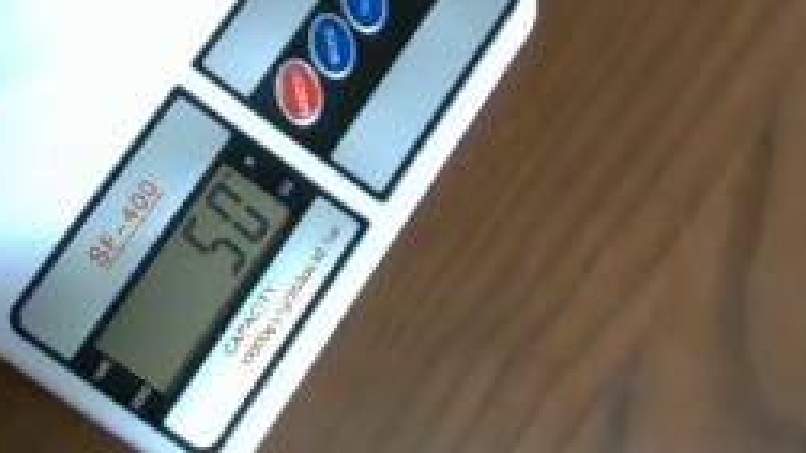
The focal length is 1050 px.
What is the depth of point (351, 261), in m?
0.242
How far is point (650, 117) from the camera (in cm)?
27.2
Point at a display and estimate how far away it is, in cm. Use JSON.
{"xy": [216, 248], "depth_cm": 23.7}
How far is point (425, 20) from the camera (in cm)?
25.3
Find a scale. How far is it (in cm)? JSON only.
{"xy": [117, 136], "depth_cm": 23.6}
